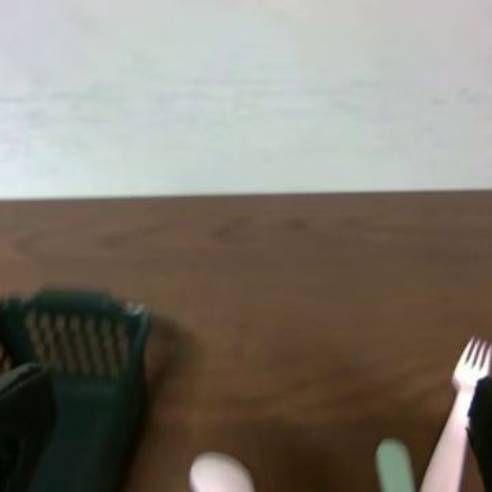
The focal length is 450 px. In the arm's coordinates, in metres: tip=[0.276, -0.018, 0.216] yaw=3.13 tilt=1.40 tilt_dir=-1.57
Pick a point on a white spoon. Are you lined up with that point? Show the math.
White spoon: at (217, 472)
Spot straight below the gripper: below the picture
Gap right in the picture ≈ -0.040 m
Gap up in the picture ≈ 0.108 m
Picture right, in the arm's axes = (cos(yaw), sin(yaw)) = (cos(3.13), sin(3.13)) = (-1.000, 0.012)
Picture up, in the arm's axes = (-sin(yaw), cos(yaw)) = (-0.012, -1.000)
Move = gap right * picture right + gap up * picture up = -0.040 * (-1.000, 0.012) + 0.108 * (-0.012, -1.000) = (0.039, -0.108) m
New position = tip + move = (0.276, -0.018) + (0.039, -0.108) = (0.315, -0.126) m
Length of the move = sqrt(0.039^2 + (-0.108)^2) = 0.115 m
Lined up (within 0.02 m)? 0.115 >= 0.02, so no
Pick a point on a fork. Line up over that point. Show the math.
Fork: at (473, 356)
Spot straight below the gripper: below the picture
Gap right in the picture ≈ 0.179 m
Gap up in the picture ≈ 0.212 m
Picture right, in the arm's axes = (cos(yaw), sin(yaw)) = (cos(3.13), sin(3.13)) = (-1.000, 0.012)
Picture up, in the arm's axes = (-sin(yaw), cos(yaw)) = (-0.012, -1.000)
Move = gap right * picture right + gap up * picture up = 0.179 * (-1.000, 0.012) + 0.212 * (-0.012, -1.000) = (-0.182, -0.210) m
New position = tip + move = (0.276, -0.018) + (-0.182, -0.210) = (0.094, -0.228) m
Length of the move = sqrt((-0.182)^2 + (-0.210)^2) = 0.278 m
Lined up to begin with (within 0.02 m)? 0.278 >= 0.02, so no
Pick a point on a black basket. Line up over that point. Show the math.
Black basket: at (69, 330)
Spot straight below the gripper: below the picture
Gap right in the picture ≈ -0.153 m
Gap up in the picture ≈ 0.178 m
Picture right, in the arm's axes = (cos(yaw), sin(yaw)) = (cos(3.13), sin(3.13)) = (-1.000, 0.012)
Picture up, in the arm's axes = (-sin(yaw), cos(yaw)) = (-0.012, -1.000)
Move = gap right * picture right + gap up * picture up = -0.153 * (-1.000, 0.012) + 0.178 * (-0.012, -1.000) = (0.151, -0.180) m
New position = tip + move = (0.276, -0.018) + (0.151, -0.180) = (0.427, -0.198) m
Length of the move = sqrt(0.151^2 + (-0.180)^2) = 0.235 m
Lined up to begin with (within 0.02 m)? 0.235 >= 0.02, so no
